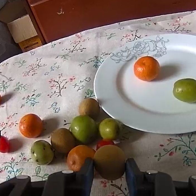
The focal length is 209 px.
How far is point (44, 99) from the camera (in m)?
0.317
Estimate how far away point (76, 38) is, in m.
0.415
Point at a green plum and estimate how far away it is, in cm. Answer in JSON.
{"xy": [188, 90], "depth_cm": 21.6}
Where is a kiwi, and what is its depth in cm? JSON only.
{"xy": [109, 162], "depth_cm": 13.7}
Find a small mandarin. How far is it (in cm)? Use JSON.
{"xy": [146, 68], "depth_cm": 25.8}
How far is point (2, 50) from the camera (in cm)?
56.5
